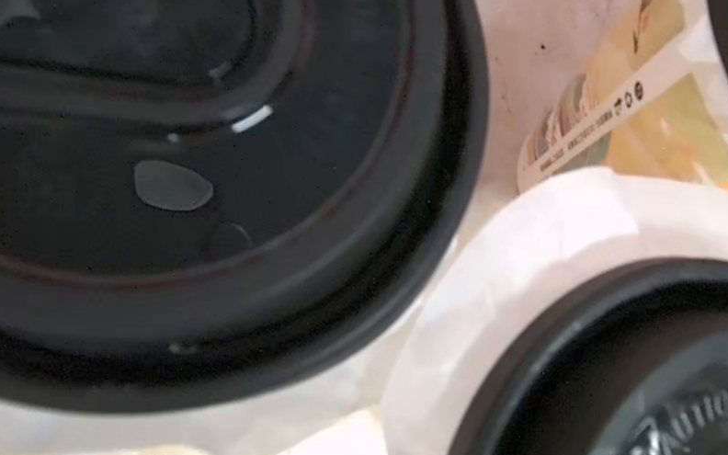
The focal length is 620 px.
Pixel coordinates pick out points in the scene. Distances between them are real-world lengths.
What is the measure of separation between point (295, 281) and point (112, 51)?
0.101ft

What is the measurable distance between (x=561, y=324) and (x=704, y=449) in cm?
2.7

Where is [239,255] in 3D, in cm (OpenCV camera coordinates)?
(-1.3, 0.3, 8.0)

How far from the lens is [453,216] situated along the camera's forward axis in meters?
0.093

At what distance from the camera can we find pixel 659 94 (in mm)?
143

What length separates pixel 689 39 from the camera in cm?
12.0

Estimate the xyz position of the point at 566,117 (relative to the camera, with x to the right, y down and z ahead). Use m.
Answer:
(0.070, -0.037, 0.209)

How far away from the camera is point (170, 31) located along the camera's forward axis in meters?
0.084

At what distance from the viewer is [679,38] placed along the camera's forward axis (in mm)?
128

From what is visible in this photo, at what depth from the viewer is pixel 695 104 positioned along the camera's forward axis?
13.0 centimetres

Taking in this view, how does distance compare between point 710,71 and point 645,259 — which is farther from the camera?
point 710,71

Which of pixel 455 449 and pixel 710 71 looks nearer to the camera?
pixel 455 449

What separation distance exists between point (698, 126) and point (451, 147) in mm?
76

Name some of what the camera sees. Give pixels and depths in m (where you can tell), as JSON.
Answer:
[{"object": "milk tea cups", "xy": [631, 130], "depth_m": 0.161}, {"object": "leak-proof paper", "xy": [516, 262]}]

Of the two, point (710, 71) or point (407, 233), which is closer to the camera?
point (407, 233)

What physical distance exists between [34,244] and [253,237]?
0.066 feet

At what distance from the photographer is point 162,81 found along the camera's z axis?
0.083 metres

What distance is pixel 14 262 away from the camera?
77 mm
